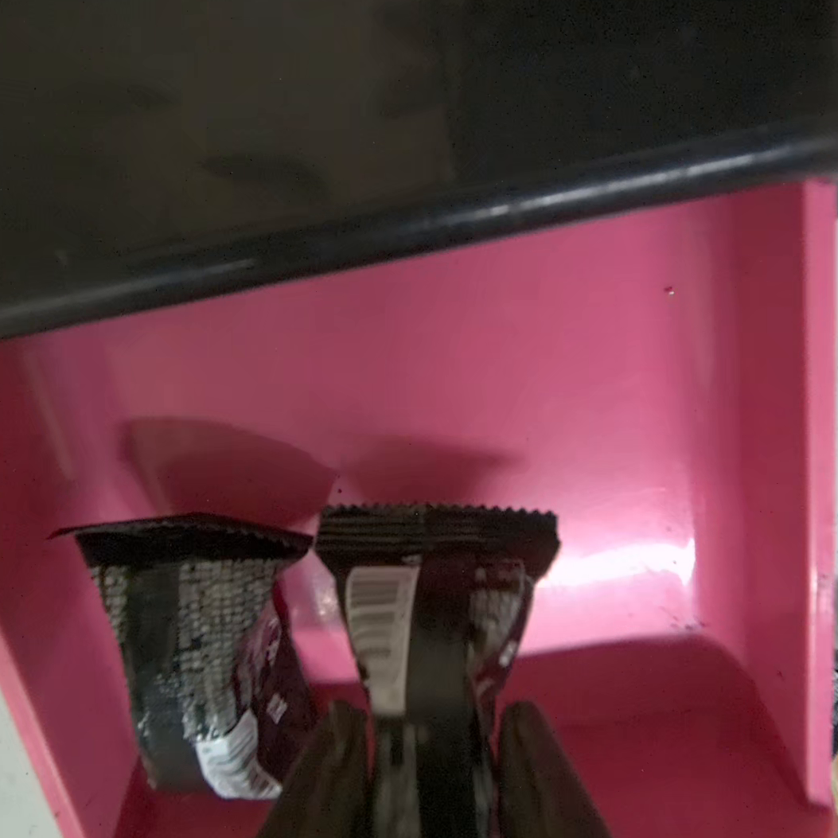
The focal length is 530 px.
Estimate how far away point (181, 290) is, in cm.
7.6
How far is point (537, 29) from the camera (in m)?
0.070
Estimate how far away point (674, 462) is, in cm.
12.6
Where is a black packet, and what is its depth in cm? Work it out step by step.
Position in the image: (221, 701)
Edges: (181, 514), (191, 790)
Size in the image = sqrt((191 - 181)^2 + (790 - 514)^2) = 276 px
Real size: about 5.6 cm
Distance from the camera = focal length * real size / size in the image = 530 * 5.6 / 276 = 10.8 cm
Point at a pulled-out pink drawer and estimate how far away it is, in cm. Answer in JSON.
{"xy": [592, 370], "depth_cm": 12.2}
